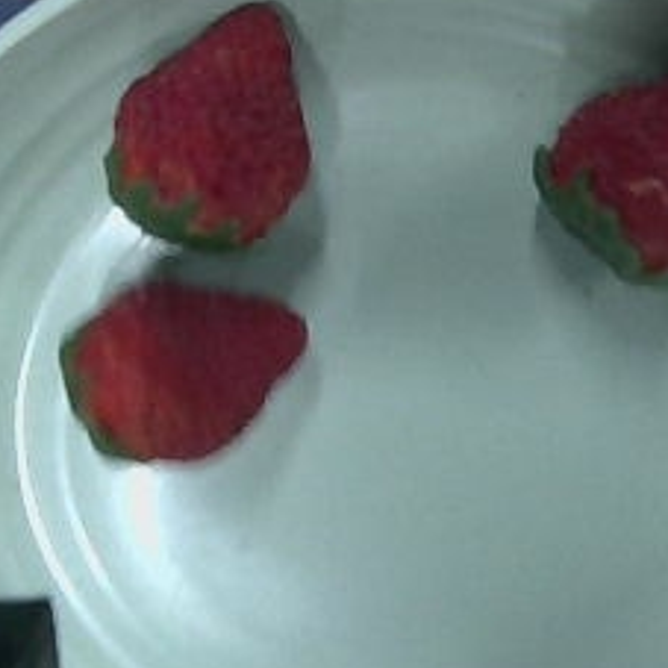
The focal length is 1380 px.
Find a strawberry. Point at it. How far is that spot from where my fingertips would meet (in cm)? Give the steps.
Where the fingertips would meet: at (469, 638), depth: about 15.9 cm
Strawberry: at (207, 163), depth: about 19.7 cm
Forward = object depth - fingertip depth = 19.7 - 15.9 = 3.8 cm
Right of the fingertips: about -3.5 cm
Down from the fingertips: about -5.9 cm
Straight-line distance = sqrt(forward^2 + right^2 + down^2) = sqrt(3.8^2 + (-3.5)^2 + (-5.9)^2) = 7.8 cm
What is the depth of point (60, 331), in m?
0.23
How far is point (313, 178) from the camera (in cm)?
22.2
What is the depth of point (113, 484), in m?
0.24
